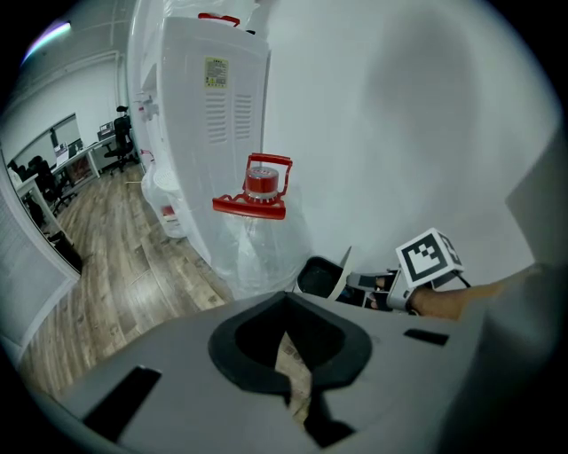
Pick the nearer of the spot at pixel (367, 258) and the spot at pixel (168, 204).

spot at pixel (367, 258)

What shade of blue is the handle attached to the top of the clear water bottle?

It isn't blue; the handle is red.

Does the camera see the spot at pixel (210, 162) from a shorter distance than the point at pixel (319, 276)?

yes

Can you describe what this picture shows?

A fisheye view of an office corner shows a white water dispenser, a clear bottle with a carrying handle, a hand beside a cube with a black-and-white marker, and desks and chairs in a room beyond.

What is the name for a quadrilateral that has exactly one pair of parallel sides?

It is called a trapezoid, or a trapezium in British English.

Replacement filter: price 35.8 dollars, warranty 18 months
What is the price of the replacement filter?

35.8 dollars

